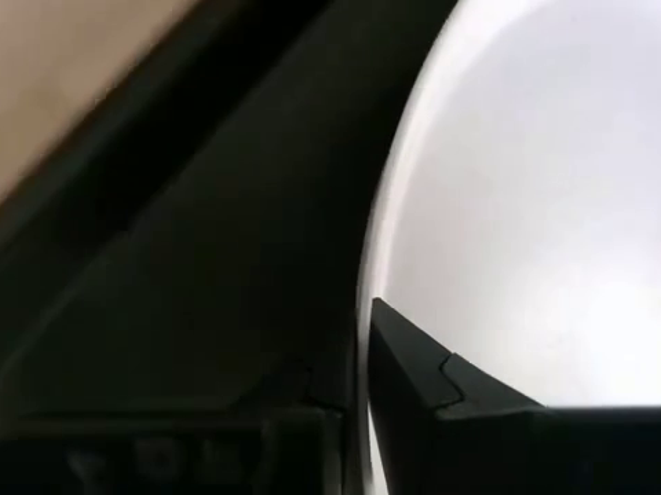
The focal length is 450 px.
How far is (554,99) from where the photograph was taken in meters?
0.136

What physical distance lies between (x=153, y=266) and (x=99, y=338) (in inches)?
0.93

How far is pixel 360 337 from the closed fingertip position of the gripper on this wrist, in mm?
20

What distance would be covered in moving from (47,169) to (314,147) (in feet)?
0.231

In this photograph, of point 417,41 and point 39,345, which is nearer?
point 39,345

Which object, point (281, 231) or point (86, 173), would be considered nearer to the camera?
point (86, 173)

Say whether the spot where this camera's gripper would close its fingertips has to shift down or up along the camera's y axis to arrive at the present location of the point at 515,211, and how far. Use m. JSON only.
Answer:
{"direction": "up", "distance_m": 0.029}

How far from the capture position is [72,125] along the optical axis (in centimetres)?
11.8

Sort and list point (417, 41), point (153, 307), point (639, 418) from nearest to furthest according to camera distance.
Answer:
point (639, 418) → point (153, 307) → point (417, 41)

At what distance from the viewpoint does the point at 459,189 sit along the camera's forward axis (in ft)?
0.411

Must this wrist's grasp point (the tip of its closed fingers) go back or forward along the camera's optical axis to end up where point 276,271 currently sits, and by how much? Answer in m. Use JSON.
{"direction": "forward", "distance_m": 0.024}

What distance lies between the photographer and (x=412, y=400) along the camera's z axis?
0.069 m

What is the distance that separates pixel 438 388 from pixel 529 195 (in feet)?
0.294

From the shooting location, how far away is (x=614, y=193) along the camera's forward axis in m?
0.147

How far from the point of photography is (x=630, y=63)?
146 millimetres

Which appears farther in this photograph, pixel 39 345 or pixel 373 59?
pixel 373 59

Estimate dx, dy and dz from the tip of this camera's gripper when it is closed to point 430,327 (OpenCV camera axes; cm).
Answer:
(1.8, 0.3, 1.2)

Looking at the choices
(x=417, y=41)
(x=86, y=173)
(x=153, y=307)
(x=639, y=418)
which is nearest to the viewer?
(x=639, y=418)

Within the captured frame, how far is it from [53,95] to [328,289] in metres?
0.093

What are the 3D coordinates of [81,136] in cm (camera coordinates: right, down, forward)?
(-5.7, -2.5, 10.2)

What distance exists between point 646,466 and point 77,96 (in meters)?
0.137

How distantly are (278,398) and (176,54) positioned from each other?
87 mm

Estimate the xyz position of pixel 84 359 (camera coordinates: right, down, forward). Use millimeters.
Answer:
(-65, 30, 118)

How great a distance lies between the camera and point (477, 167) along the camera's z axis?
0.418 feet

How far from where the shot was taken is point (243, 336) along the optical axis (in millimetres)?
130

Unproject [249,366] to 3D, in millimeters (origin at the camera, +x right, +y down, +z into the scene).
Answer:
(-24, 35, 131)

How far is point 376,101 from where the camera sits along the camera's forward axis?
142 millimetres
